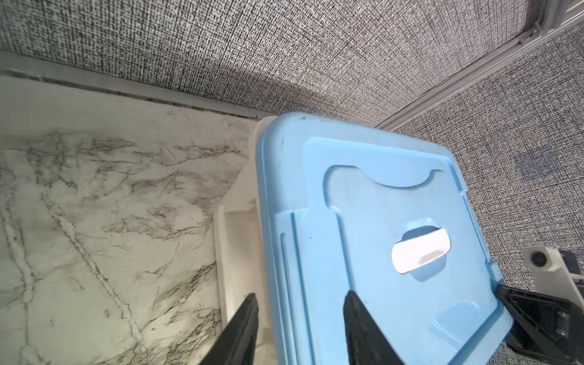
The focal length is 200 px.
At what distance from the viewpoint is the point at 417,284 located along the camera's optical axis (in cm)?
18.2

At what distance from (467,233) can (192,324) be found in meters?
0.352

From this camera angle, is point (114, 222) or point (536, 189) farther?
point (536, 189)

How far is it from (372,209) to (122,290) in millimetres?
255

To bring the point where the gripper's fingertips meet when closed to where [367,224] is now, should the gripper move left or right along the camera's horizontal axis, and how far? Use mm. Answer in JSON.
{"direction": "right", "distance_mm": 55}

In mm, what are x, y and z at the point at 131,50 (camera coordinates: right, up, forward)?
(-220, 166, 266)

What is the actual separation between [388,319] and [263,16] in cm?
36.4

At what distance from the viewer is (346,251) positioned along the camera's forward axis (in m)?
0.148

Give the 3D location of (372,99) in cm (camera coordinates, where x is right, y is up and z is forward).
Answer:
(20.5, 23.4, 58.4)

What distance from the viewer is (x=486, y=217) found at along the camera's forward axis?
1.917 ft

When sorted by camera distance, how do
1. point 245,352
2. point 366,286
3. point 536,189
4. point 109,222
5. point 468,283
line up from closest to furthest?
1. point 245,352
2. point 366,286
3. point 109,222
4. point 468,283
5. point 536,189

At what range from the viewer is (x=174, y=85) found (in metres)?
0.326

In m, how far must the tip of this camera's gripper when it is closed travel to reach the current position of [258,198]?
0.067

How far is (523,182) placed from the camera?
0.528 meters

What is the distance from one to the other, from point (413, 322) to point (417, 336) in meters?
0.011

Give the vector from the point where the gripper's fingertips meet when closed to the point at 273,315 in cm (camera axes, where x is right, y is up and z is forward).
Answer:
(-1.5, -1.8, 2.3)

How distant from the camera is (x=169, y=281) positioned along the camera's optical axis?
0.232 m

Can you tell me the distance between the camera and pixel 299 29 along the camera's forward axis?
321 millimetres

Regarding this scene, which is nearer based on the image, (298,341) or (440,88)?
(298,341)

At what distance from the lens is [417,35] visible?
1.340 ft

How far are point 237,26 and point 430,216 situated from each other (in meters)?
0.341

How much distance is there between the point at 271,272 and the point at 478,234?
0.309 metres

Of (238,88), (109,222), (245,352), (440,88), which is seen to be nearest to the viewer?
(245,352)

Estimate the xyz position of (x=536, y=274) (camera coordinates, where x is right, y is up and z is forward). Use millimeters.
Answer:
(346, -120, 299)

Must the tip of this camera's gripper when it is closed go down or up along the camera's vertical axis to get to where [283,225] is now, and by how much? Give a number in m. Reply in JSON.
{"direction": "up", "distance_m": 0.029}

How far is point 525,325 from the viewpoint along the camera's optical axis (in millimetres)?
248

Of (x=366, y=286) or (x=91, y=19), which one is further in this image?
(x=91, y=19)
